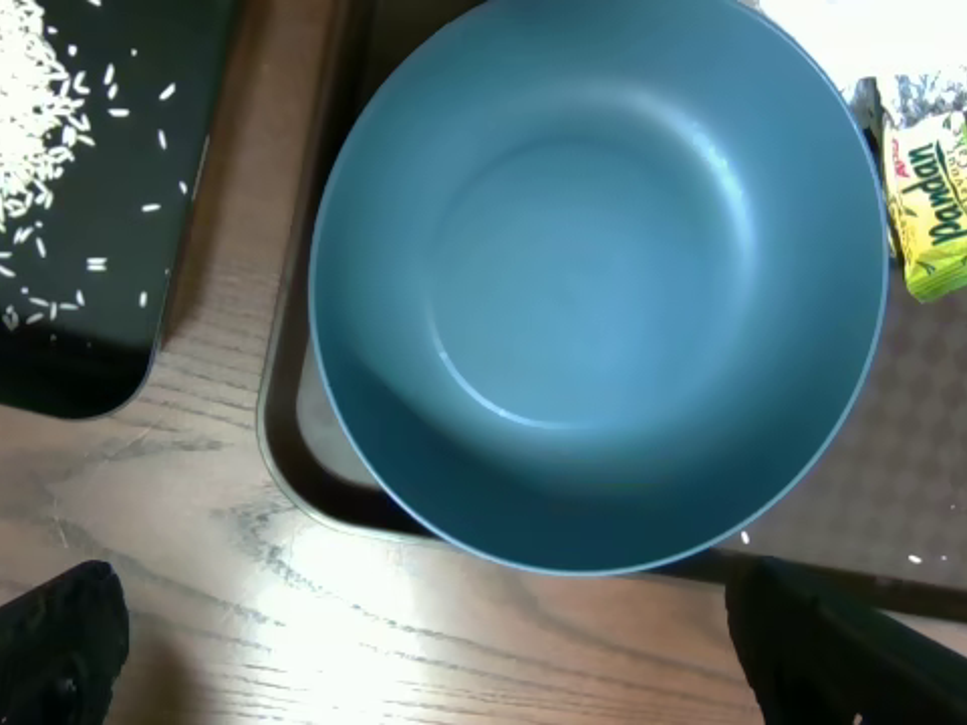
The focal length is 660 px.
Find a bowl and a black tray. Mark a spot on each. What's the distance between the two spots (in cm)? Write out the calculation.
Bowl: pixel (601, 254), depth ~ 26.3 cm
Black tray: pixel (923, 486), depth ~ 30.2 cm
Difference in the image plane ~ 19.1 cm
Depth difference = 30.2 - 26.3 = 3.9 cm
Distance = sqrt(difference in the image plane**2 + depth difference**2) = sqrt(19.1**2 + 3.9**2) = 19.5 cm
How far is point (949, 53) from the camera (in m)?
0.242
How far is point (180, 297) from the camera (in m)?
0.253
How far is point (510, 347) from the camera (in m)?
0.266
